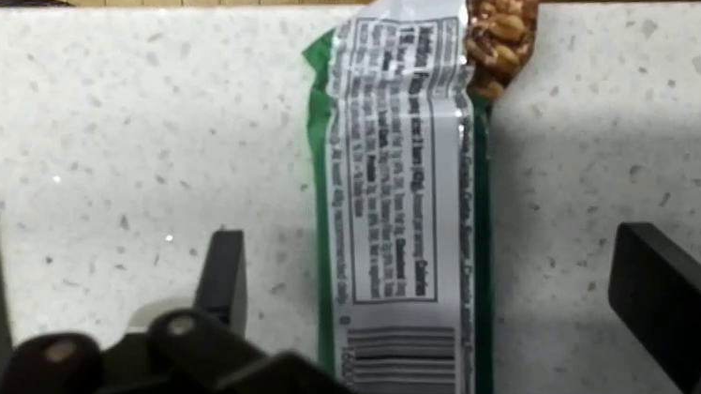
Report the depth value at the spot at pixel 425,209.
Answer: approximately 15.5 centimeters
Can you measure the bar at pixel 402,176 to the spot at pixel 425,209?
Answer: approximately 0.9 centimeters
Is the spot at pixel 242,167 out past 8.3 centimeters from the camera?
Answer: yes
Could you check which is nearer to the camera, the spot at pixel 10,381 or the bar at pixel 402,176?
Answer: the spot at pixel 10,381
Depth to the spot at pixel 352,308, please.
Answer: approximately 15.9 centimeters
In this picture, how far from the camera is the spot at pixel 25,22?
Answer: approximately 16.7 centimeters
